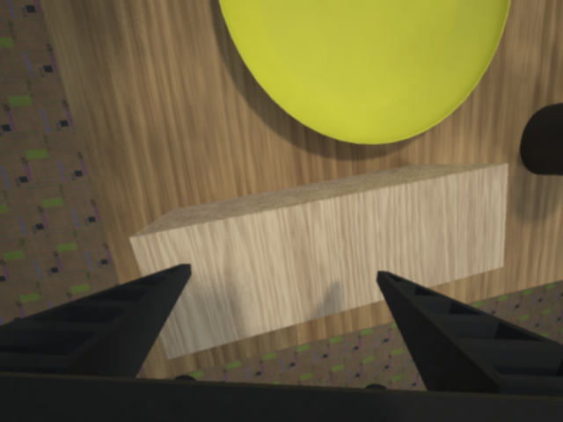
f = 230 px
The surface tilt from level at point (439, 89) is 26°.
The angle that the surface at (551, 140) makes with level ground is 90°.
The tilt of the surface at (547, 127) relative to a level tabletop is 90°.
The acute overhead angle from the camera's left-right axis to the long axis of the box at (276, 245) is 9°.
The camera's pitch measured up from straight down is 15°.
